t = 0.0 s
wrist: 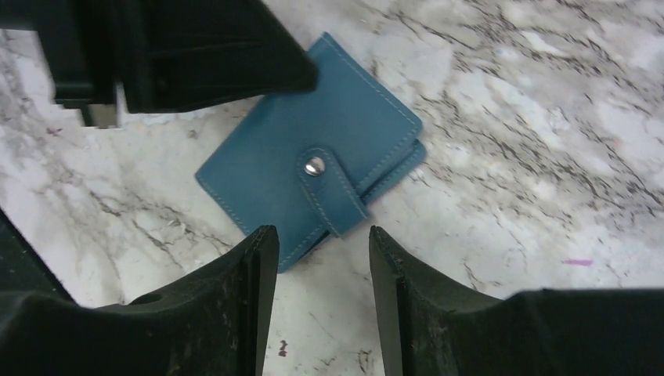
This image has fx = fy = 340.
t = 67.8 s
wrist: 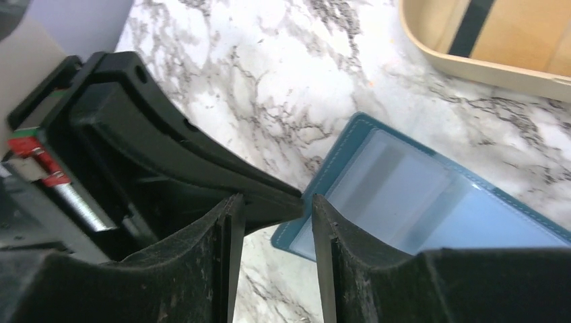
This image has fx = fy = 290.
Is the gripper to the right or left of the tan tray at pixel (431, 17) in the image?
left
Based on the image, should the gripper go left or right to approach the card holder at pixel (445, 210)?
right
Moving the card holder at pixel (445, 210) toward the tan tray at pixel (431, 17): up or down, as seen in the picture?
up
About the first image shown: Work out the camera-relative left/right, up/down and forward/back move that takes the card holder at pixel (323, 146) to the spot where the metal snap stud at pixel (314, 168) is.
0.4 centimetres left; 1.1 centimetres down; 0.3 centimetres back
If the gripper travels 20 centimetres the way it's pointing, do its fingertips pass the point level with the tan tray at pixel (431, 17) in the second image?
yes
